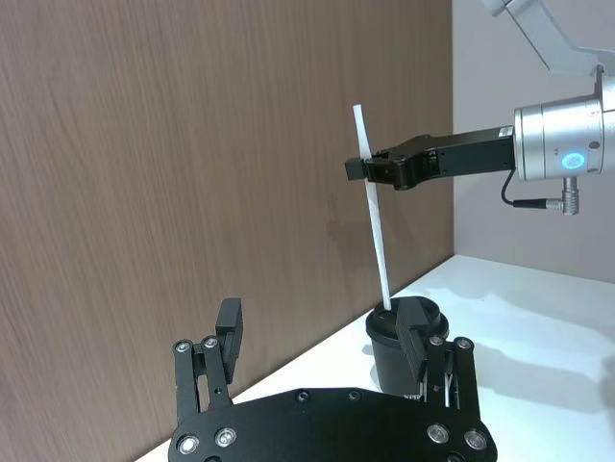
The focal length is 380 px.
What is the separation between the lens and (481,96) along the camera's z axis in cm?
69.3

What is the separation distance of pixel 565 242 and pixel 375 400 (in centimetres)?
71.9

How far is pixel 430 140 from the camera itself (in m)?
0.33

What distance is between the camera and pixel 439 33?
2.182 feet

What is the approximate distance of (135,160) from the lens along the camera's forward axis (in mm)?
354

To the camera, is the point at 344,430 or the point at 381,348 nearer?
the point at 344,430

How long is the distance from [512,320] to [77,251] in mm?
589

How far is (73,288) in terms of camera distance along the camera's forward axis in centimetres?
33.3

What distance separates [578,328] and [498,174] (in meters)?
0.31

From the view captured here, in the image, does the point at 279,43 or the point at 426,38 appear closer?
the point at 279,43

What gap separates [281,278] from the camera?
50.4cm

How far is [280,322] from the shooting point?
514 mm

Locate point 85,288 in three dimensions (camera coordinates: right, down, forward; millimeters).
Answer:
(-200, 50, 339)

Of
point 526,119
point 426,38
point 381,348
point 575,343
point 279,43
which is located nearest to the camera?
point 526,119

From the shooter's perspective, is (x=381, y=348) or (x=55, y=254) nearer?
(x=55, y=254)

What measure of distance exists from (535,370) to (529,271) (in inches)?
12.26

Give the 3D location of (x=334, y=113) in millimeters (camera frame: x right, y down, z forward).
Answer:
(39, -166, 526)

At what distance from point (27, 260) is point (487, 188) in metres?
0.74

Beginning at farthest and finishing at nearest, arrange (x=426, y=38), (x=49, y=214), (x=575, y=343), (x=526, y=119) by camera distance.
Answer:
(x=426, y=38), (x=575, y=343), (x=49, y=214), (x=526, y=119)

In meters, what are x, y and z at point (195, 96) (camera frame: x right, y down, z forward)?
(-0.114, -0.139, 0.385)

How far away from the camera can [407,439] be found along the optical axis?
0.11 m

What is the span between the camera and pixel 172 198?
0.39 m

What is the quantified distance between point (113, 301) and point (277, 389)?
23.3cm
